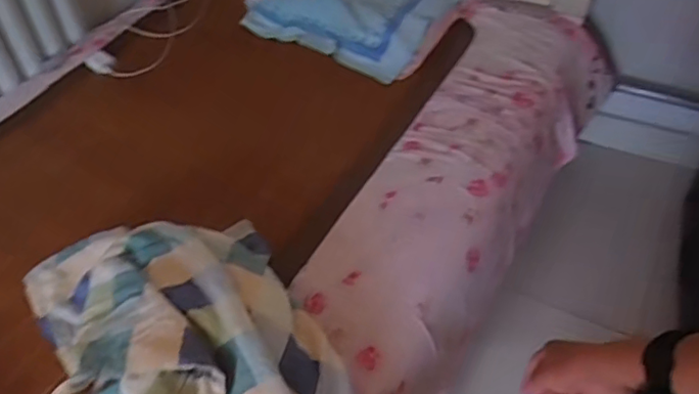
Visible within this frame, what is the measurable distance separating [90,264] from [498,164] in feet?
2.685

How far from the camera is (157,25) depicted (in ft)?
5.378

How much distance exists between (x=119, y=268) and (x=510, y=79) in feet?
3.146

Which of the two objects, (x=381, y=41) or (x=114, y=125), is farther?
(x=381, y=41)

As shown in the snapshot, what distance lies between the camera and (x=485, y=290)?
1.148m

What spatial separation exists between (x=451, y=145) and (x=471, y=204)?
0.486ft

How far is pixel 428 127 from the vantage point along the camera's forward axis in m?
1.362

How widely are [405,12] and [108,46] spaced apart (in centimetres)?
78.5

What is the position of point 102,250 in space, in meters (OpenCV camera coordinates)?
(-0.443, 0.096, 1.055)

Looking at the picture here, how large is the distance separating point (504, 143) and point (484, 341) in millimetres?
493

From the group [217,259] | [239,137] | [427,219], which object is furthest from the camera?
[239,137]

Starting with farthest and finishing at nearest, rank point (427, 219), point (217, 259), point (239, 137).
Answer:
point (239, 137) → point (427, 219) → point (217, 259)

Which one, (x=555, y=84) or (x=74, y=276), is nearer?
(x=74, y=276)

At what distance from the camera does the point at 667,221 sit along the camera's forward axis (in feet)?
5.011

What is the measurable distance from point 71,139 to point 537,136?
1055 mm

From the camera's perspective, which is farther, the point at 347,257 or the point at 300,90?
the point at 300,90

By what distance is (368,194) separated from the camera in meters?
1.201

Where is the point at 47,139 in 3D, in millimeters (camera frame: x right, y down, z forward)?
(-695, -132, 1341)

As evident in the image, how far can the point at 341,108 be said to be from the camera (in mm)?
1446

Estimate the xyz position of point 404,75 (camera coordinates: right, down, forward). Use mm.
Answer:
(130, -294, 1482)

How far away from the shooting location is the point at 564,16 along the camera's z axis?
1.488 meters

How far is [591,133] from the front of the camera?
1.739 m

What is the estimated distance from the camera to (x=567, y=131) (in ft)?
4.871
